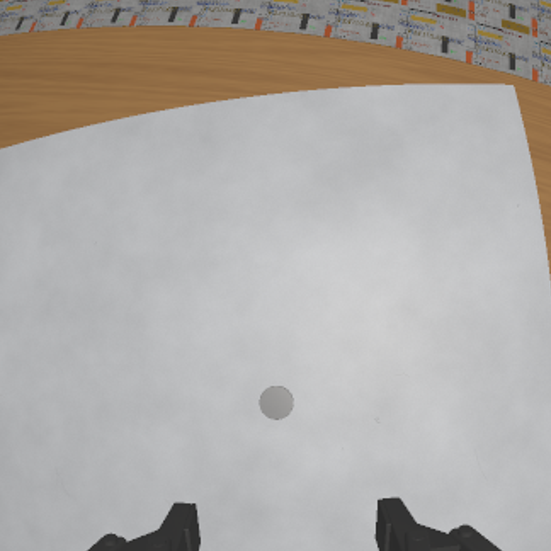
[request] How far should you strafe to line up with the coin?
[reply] Left 4 millimeters
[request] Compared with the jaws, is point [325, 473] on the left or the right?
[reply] Right
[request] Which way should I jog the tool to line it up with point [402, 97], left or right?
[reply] Right
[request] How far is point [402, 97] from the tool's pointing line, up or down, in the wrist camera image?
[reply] Up 175 millimeters
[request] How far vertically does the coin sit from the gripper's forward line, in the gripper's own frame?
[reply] Up 7 millimeters
